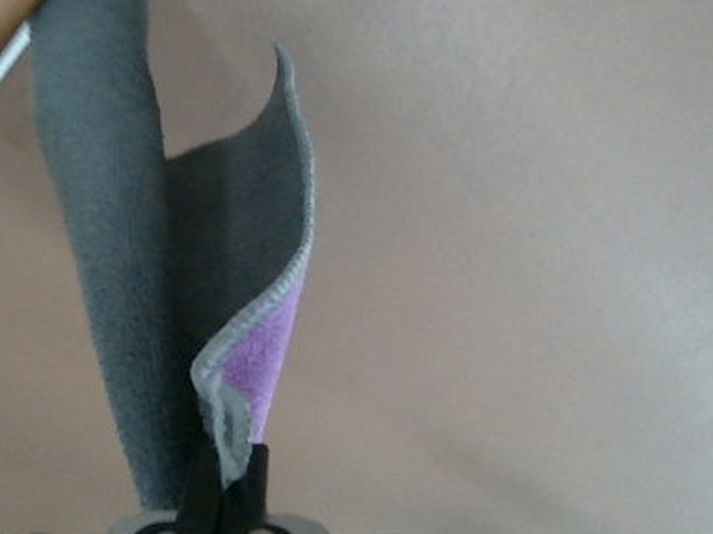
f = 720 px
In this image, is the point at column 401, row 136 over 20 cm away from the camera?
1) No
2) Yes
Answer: 2) Yes
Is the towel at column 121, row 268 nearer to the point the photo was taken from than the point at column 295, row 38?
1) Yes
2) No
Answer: 1) Yes
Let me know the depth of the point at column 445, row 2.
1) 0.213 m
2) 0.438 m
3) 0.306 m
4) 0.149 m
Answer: 2) 0.438 m
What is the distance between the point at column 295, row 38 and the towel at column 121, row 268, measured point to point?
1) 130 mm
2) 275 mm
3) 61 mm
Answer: 2) 275 mm
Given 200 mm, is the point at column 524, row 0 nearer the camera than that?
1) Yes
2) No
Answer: 2) No
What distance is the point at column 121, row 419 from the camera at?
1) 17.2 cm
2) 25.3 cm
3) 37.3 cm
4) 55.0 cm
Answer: 1) 17.2 cm
